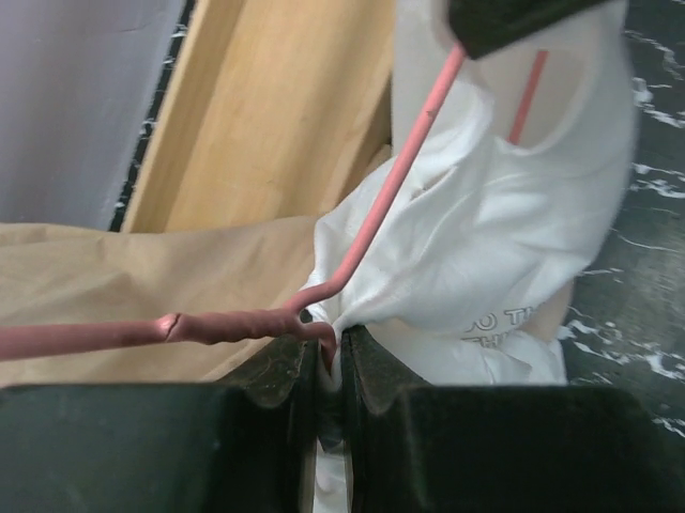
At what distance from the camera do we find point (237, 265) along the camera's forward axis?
0.344 meters

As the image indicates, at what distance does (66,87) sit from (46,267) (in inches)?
10.58

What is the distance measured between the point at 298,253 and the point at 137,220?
0.225 metres

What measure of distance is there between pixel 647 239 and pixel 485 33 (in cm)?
32.0

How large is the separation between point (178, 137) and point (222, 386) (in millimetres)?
487

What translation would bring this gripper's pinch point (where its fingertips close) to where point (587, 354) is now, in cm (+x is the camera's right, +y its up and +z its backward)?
(20.3, -5.7, -18.3)

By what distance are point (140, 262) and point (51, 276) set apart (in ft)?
0.216

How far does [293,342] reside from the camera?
0.103 m

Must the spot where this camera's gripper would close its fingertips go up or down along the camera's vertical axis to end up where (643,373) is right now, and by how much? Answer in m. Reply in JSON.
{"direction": "down", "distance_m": 0.069}

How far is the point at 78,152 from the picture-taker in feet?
1.647

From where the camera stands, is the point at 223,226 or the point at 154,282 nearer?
the point at 154,282

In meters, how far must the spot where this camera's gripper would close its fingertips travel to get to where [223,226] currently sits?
0.348

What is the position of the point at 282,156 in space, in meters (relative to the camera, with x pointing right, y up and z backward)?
(-0.055, 0.108, -0.442)

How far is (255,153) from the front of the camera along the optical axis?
45.5 centimetres

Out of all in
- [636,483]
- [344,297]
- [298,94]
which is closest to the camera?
[636,483]

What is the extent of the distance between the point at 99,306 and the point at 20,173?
0.937ft

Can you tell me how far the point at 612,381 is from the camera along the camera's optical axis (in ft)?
1.064

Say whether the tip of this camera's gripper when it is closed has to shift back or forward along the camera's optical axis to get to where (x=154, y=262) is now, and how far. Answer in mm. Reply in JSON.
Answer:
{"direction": "forward", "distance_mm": 200}

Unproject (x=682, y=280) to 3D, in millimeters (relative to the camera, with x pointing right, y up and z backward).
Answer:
(259, -16, -308)

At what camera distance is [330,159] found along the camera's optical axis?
420 millimetres

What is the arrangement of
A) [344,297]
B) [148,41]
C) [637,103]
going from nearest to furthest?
[344,297] < [637,103] < [148,41]

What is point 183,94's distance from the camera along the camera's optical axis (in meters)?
0.452

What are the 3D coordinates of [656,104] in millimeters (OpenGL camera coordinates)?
(246, 119, -317)

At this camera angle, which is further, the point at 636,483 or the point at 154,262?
the point at 154,262

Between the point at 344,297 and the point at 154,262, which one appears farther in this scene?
the point at 154,262

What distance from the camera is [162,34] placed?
1.697ft

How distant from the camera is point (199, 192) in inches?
19.05
